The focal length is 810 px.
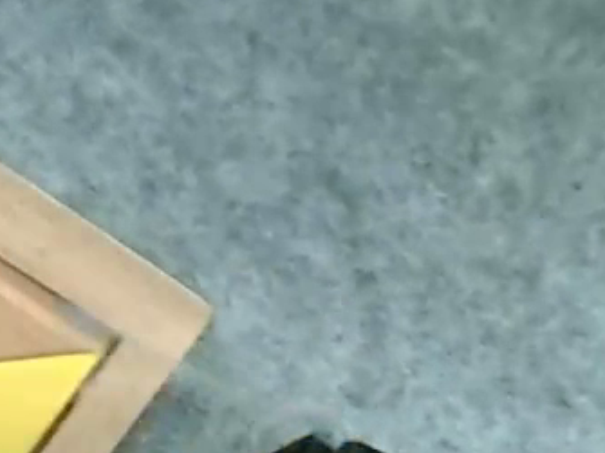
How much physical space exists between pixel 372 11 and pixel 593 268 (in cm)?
5.4

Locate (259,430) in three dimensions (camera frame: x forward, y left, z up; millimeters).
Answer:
(144, 8, -36)

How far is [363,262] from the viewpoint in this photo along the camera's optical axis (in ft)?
0.44

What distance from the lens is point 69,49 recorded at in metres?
0.13

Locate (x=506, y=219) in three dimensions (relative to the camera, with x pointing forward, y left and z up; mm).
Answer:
(130, -33, 1)

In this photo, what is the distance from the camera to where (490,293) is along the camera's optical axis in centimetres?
13.3

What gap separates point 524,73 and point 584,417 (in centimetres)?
6.1

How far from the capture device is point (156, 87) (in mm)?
130

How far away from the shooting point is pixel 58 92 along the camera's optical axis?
132 millimetres

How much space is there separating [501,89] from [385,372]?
51 mm

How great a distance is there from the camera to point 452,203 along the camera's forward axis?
0.13 m

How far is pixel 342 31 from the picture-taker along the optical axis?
0.410 ft

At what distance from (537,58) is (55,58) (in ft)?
0.24

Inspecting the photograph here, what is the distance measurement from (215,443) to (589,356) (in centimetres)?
6.8

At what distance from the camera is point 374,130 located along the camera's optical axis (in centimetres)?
12.8

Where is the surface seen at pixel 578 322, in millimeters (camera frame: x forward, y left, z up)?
(133, -47, -16)

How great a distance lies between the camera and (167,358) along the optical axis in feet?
0.44
